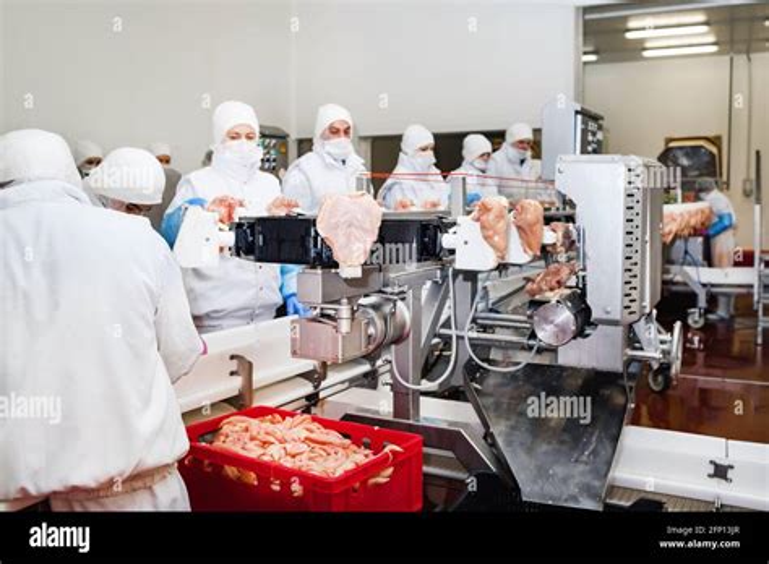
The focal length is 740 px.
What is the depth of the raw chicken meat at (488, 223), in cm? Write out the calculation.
Edges: (499, 196), (499, 261)
Real size ≈ 14.6 cm
Size in pixels = 261 - 196 = 65 px
Distance from the camera = focal length * real size / size in pixels = 740 * 14.6 / 65 = 166.2 cm
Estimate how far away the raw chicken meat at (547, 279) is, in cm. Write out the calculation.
Edges: (525, 287), (576, 271)
Real size ≈ 12.9 cm
Size in pixels = sqrt((576 - 525)^2 + (287 - 271)^2) = 53 px
Distance from the camera = focal length * real size / size in pixels = 740 * 12.9 / 53 = 180.1 cm
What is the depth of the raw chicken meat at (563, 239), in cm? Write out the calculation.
Edges: (561, 221), (561, 253)
Real size ≈ 7.7 cm
Size in pixels = 253 - 221 = 32 px
Distance from the camera = focal length * real size / size in pixels = 740 * 7.7 / 32 = 178.1 cm
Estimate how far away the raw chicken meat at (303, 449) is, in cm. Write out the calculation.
Edges: (222, 421), (371, 460)
Real size ≈ 31.6 cm
Size in pixels = sqrt((371 - 222)^2 + (460 - 421)^2) = 154 px
Distance from the camera = focal length * real size / size in pixels = 740 * 31.6 / 154 = 151.8 cm
